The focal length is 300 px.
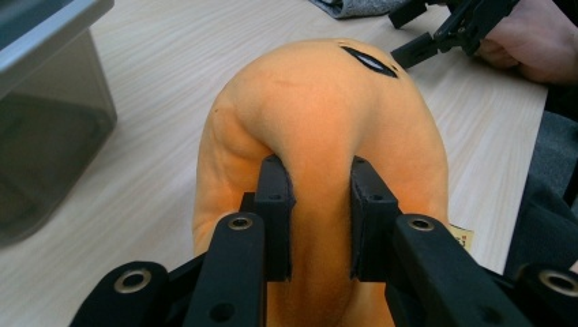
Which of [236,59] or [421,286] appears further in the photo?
[236,59]

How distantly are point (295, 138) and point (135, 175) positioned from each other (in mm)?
161

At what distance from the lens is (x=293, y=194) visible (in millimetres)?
88

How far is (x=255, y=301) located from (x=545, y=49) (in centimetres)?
38.0

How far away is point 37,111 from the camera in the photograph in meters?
0.16

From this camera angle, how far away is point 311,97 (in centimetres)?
9.1

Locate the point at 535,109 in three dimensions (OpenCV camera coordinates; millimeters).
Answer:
(244, -54, 291)

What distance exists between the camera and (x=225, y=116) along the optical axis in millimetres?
105

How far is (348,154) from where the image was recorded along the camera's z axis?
0.09 m

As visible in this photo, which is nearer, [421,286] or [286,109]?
[421,286]

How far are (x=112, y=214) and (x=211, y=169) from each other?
111mm

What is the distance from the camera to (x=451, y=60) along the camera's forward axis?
1.111 ft

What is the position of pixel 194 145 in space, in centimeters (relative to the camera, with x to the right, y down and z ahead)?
(-7.3, -1.4, 22.8)

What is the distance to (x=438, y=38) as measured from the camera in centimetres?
28.0

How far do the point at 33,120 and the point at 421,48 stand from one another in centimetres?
31.8

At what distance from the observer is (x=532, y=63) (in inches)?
11.92

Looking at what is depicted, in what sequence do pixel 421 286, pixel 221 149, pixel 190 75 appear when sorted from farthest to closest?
pixel 190 75 > pixel 221 149 > pixel 421 286
